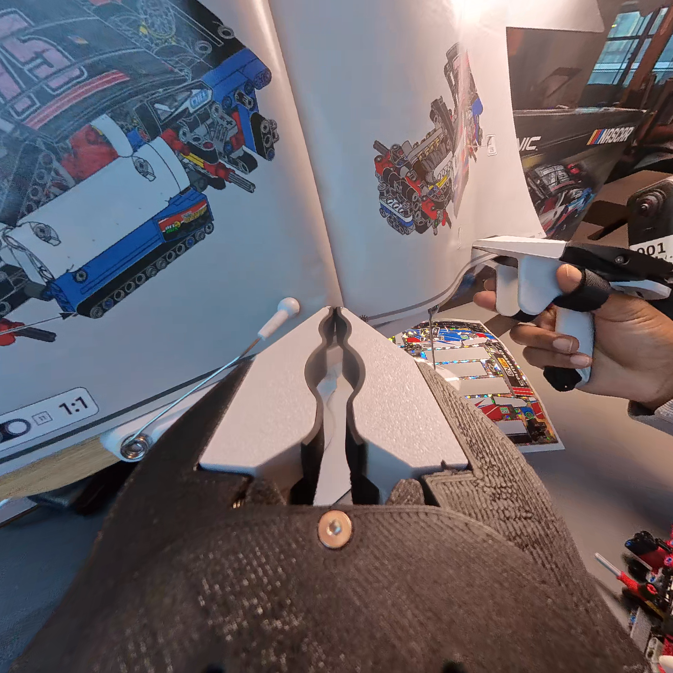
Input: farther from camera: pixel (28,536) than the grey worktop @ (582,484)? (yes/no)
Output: No.
